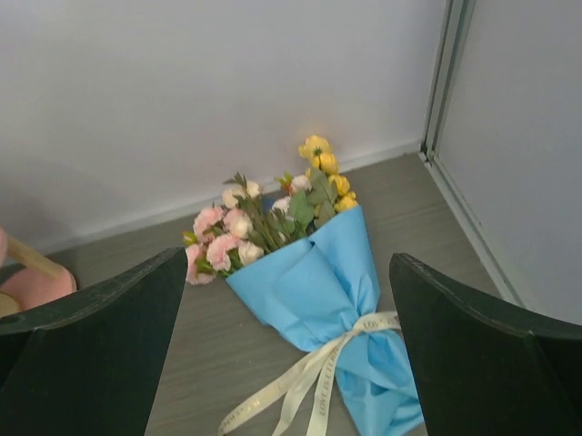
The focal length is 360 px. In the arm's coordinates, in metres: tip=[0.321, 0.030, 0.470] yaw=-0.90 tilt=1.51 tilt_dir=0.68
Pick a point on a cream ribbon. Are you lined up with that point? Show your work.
Cream ribbon: at (296, 381)
Spot straight below the gripper: (350, 410)
Offset right in the image ≈ -0.077 m
Offset up in the image ≈ 0.043 m
Image right, in the arm's axes = (cos(yaw), sin(yaw)) = (cos(-0.90), sin(-0.90)) = (0.622, -0.783)
Image up, in the arm's axes = (-sin(yaw), cos(yaw)) = (0.783, 0.622)
Move = offset right * image right + offset up * image up = -0.077 * (0.622, -0.783) + 0.043 * (0.783, 0.622) = (-0.014, 0.087) m
Target = tip + move = (0.321, 0.030) + (-0.014, 0.087) = (0.307, 0.117) m
Length of the move = sqrt((-0.014)^2 + 0.087^2) = 0.088 m
Lined up (within 0.02 m)? 0.088 >= 0.02, so no
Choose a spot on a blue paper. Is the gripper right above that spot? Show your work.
Blue paper: at (310, 290)
Spot straight below the gripper: (350, 410)
Offset right in the image ≈ -0.038 m
Offset up in the image ≈ 0.145 m
Image right, in the arm's axes = (cos(yaw), sin(yaw)) = (cos(-0.90), sin(-0.90)) = (0.622, -0.783)
Image up, in the arm's axes = (-sin(yaw), cos(yaw)) = (0.783, 0.622)
Move = offset right * image right + offset up * image up = -0.038 * (0.622, -0.783) + 0.145 * (0.783, 0.622) = (0.090, 0.120) m
Target = tip + move = (0.321, 0.030) + (0.090, 0.120) = (0.411, 0.150) m
Length of the move = sqrt(0.090^2 + 0.120^2) = 0.150 m
Lined up (within 0.02 m)? 0.150 >= 0.02, so no
